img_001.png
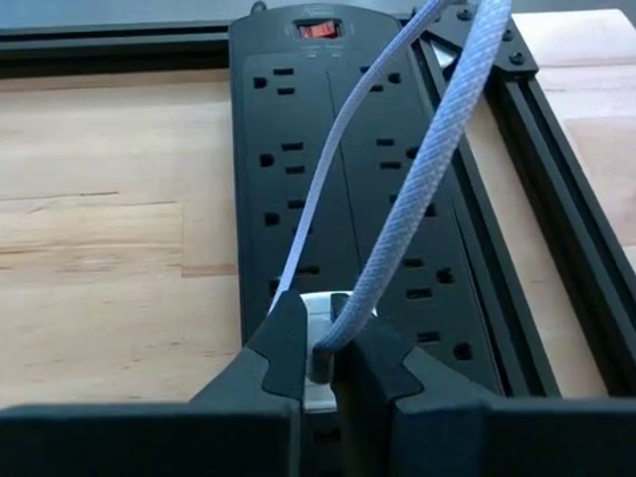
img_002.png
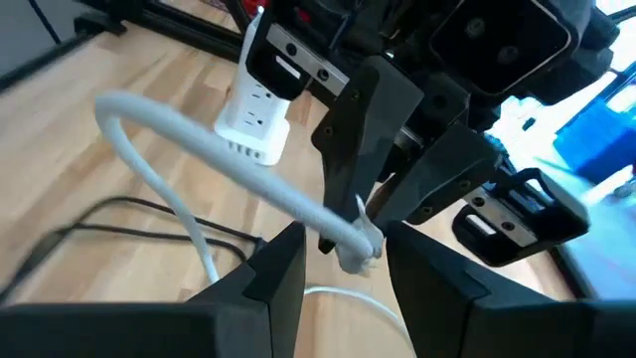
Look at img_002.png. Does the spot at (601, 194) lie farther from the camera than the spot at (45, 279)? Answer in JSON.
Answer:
{"value": true}
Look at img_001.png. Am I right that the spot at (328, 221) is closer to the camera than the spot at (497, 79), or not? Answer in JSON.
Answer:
{"value": true}
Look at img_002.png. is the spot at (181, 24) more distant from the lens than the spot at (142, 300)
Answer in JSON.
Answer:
{"value": true}
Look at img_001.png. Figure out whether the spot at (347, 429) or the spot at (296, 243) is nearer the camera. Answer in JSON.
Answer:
{"value": "spot at (347, 429)"}
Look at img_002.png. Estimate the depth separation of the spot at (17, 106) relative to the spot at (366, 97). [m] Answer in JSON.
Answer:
{"value_m": 0.175}
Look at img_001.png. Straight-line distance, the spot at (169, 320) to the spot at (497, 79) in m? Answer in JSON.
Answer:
{"value_m": 0.230}
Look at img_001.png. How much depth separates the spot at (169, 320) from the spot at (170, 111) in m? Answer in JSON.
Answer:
{"value_m": 0.054}
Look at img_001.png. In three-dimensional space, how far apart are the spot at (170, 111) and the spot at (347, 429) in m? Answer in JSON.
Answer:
{"value_m": 0.219}
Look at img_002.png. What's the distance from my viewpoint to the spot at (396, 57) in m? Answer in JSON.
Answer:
{"value_m": 0.155}
